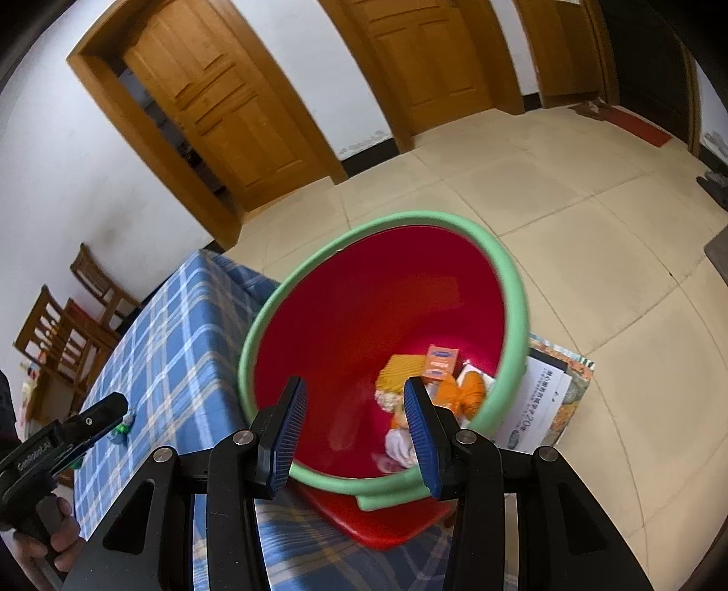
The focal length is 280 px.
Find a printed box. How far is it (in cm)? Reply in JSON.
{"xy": [546, 395], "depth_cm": 30.8}
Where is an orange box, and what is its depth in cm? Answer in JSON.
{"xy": [440, 361], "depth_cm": 37.3}
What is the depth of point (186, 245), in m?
1.69
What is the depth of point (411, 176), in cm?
129.4
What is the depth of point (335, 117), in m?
1.28
